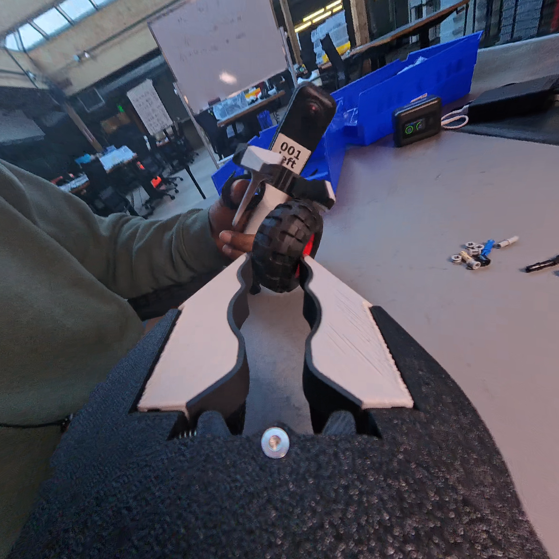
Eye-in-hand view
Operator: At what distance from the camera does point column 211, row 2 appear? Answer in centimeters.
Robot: approx. 181.3 cm
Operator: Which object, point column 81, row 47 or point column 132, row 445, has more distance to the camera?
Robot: point column 81, row 47
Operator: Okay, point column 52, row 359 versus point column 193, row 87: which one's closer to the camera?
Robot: point column 52, row 359
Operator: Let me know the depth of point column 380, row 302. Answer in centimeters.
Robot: approx. 23.3 cm
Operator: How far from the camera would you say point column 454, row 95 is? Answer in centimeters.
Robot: approx. 56.3 cm
